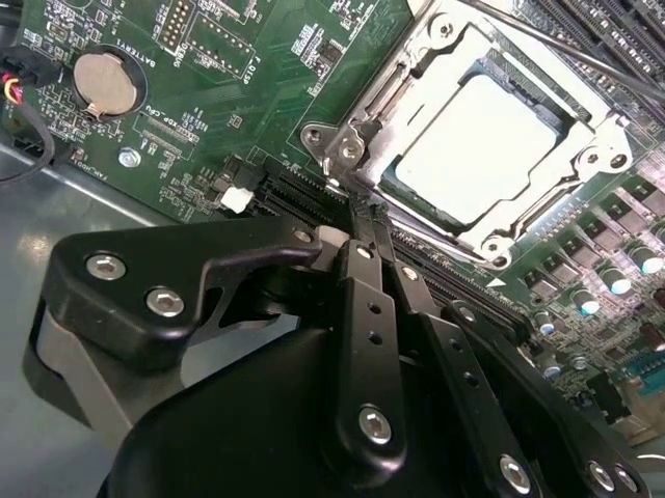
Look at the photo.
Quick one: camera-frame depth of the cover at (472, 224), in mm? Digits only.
158

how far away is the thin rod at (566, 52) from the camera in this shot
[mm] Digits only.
126

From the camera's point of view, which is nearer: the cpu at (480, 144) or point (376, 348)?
point (376, 348)

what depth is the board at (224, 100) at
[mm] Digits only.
140

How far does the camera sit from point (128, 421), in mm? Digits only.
61

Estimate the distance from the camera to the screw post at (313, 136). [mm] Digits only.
147

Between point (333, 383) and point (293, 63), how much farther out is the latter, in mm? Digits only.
63

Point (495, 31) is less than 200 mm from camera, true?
yep

